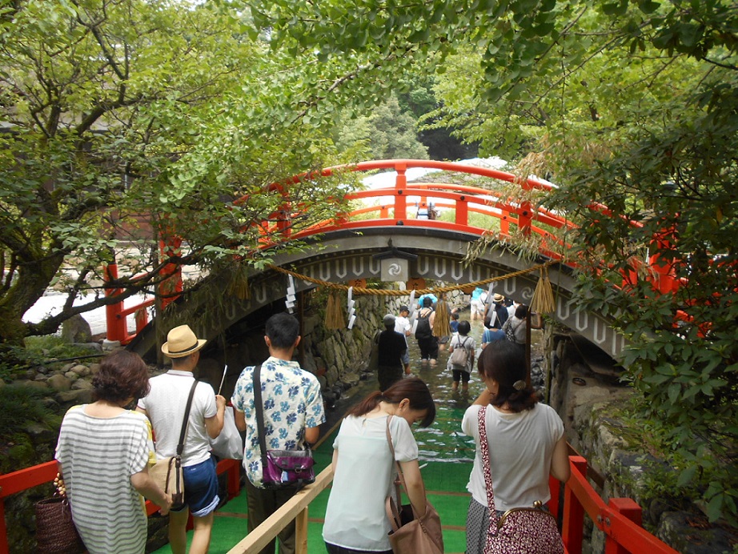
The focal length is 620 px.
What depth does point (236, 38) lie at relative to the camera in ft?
27.9

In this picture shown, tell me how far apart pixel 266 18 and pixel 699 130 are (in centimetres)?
313

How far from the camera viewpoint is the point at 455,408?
458 inches

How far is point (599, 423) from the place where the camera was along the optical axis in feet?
20.5

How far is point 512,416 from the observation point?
117 inches

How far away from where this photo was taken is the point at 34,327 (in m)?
6.67

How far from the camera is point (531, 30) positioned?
3697 mm

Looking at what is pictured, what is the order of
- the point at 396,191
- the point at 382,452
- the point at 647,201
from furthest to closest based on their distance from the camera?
the point at 396,191 → the point at 647,201 → the point at 382,452

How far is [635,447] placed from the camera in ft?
17.5

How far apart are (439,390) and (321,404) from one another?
954 centimetres

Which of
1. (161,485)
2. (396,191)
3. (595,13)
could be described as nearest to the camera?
(161,485)

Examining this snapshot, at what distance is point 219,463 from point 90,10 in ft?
15.4

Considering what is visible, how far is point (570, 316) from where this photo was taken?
25.3 feet

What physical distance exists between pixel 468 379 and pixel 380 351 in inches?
130

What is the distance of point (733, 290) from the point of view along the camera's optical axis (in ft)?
11.7

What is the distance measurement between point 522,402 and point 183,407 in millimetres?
2005

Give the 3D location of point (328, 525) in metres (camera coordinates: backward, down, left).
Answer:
(-3.01, 1.21, 0.20)

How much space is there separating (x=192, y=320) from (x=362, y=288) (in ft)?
7.72

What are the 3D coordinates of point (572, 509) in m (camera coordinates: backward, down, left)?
(-4.10, 1.54, -1.35)

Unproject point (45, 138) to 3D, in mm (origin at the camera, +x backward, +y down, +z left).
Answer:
(-6086, -1360, 3189)

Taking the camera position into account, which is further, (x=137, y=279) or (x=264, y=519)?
(x=137, y=279)

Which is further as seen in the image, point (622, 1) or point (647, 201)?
point (647, 201)

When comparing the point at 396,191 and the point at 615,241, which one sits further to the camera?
the point at 396,191
